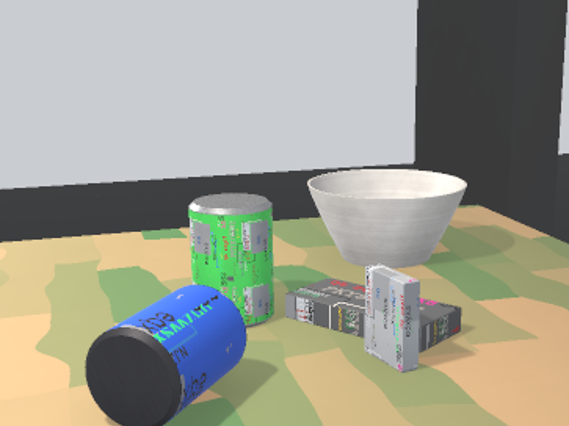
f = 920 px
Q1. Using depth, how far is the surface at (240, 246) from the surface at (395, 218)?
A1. 8.6 in.

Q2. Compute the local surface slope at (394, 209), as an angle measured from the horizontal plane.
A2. 69 degrees.

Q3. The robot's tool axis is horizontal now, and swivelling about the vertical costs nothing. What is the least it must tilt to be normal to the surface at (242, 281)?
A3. 0 degrees.

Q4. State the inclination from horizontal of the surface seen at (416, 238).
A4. 64 degrees.

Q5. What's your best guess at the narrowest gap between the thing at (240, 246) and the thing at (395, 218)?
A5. 5.2 in.

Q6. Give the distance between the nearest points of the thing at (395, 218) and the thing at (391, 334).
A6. 7.9 in.

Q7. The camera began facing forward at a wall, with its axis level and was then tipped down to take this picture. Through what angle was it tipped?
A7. 13 degrees.

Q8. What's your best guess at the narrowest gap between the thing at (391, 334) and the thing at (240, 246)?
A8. 4.3 in.

